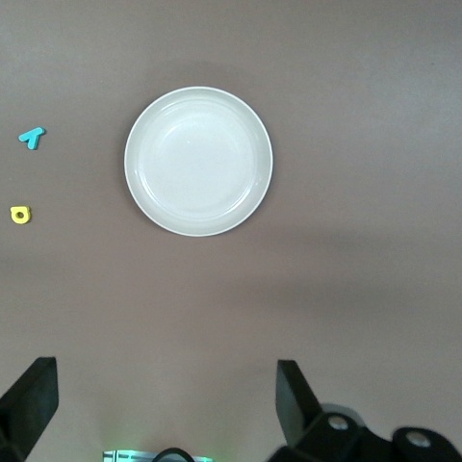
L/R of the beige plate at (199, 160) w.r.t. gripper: Right.
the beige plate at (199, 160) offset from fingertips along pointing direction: 14.5 inches.
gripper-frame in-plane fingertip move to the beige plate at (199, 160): Right by 0.8 inches, then up by 4.6 inches.
